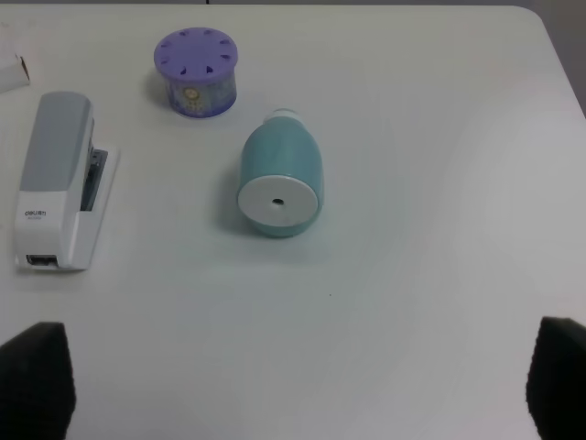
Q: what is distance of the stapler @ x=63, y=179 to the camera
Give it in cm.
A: 39.1 centimeters
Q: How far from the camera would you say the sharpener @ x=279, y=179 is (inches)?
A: 15.3 inches
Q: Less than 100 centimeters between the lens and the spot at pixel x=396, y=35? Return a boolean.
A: True
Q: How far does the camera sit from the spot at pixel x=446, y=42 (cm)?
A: 62.3 centimeters
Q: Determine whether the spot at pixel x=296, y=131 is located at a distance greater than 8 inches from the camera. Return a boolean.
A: True
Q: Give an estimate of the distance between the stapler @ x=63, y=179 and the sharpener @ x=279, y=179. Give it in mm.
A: 150 millimeters
